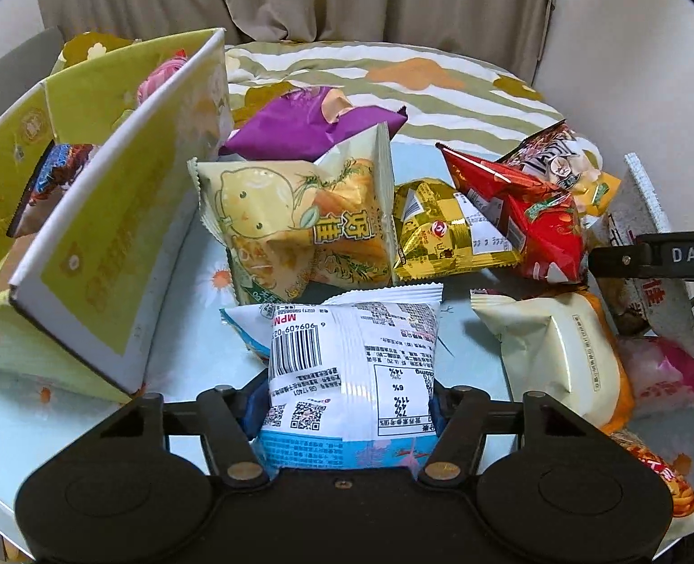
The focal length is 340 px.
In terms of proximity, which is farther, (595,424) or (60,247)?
(595,424)

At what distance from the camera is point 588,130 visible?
81.9cm

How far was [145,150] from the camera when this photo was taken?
0.150 m

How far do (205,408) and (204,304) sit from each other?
0.138m

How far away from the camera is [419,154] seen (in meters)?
0.315

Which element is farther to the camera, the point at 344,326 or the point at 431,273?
the point at 431,273

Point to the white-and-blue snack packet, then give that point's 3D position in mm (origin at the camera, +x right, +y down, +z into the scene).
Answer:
(350, 368), at (1, 30, 113)

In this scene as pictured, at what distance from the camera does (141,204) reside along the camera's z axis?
16.0cm

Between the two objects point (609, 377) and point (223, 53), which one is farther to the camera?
point (223, 53)

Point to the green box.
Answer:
(120, 256)

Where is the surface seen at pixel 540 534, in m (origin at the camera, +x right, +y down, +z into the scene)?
(0.032, 0.040, 0.036)

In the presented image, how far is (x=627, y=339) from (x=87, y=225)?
0.927 feet

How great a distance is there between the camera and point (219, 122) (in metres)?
0.273

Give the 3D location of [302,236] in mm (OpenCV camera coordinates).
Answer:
(-21, -21, 154)

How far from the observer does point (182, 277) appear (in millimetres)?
222

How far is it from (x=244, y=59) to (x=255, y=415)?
3.556 ft

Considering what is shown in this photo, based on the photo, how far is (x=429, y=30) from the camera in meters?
1.039

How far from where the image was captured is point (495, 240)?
0.194 m

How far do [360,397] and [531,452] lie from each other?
0.060 metres
